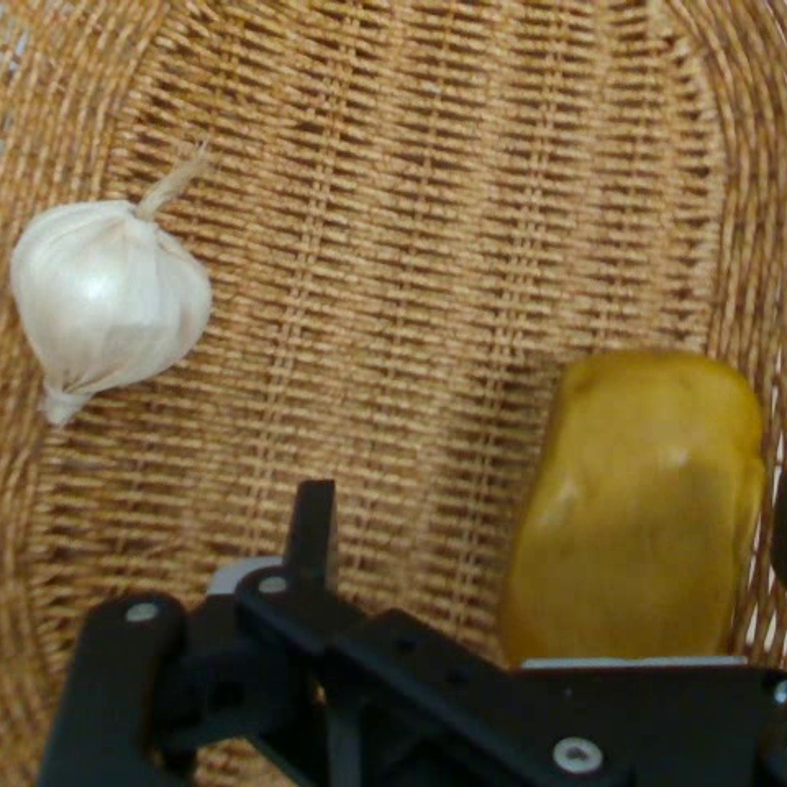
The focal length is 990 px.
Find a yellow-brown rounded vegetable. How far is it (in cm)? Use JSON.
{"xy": [636, 510], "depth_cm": 21.5}
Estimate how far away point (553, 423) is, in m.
0.227
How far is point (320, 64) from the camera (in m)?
0.285
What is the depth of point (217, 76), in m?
0.284
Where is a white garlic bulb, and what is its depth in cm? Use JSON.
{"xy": [109, 302], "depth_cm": 23.1}
